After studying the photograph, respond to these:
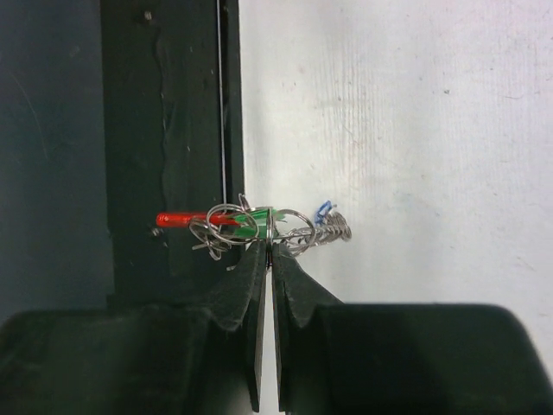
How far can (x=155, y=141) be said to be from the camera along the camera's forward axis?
0.382 metres

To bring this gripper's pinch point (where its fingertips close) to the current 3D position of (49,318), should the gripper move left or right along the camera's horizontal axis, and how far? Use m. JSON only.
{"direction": "left", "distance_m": 0.019}

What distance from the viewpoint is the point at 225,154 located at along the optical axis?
378 millimetres

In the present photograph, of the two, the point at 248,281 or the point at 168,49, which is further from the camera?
the point at 168,49

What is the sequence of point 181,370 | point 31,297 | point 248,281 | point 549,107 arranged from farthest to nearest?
point 31,297
point 549,107
point 248,281
point 181,370

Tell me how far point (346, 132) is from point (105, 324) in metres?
0.360

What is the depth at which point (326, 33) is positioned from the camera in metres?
0.370

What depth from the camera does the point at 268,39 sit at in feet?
1.227

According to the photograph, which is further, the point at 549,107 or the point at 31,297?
the point at 31,297

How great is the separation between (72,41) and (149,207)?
212mm

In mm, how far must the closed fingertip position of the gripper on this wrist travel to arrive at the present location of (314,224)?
226

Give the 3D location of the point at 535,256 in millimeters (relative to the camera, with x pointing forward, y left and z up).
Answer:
(355, -275, -53)

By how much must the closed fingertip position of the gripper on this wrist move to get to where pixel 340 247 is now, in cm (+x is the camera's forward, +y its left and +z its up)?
(21.9, -7.4, -2.6)

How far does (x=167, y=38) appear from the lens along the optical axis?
38.0 cm

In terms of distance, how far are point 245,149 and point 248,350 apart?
32.4 centimetres

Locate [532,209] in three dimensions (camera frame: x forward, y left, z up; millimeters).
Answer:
(355, -272, -4)

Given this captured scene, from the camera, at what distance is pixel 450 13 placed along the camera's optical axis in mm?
360

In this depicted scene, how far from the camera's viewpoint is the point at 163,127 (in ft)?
1.251

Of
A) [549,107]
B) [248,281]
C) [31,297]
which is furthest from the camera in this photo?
[31,297]

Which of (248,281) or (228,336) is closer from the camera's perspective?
(228,336)

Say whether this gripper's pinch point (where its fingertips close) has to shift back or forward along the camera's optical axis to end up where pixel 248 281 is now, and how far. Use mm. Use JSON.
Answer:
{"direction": "back", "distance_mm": 52}

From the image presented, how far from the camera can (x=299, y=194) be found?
0.372m

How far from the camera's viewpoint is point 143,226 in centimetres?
38.3

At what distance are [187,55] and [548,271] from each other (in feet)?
1.487

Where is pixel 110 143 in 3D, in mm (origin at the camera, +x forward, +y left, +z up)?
(386, 188, 72)

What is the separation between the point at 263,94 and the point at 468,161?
231mm
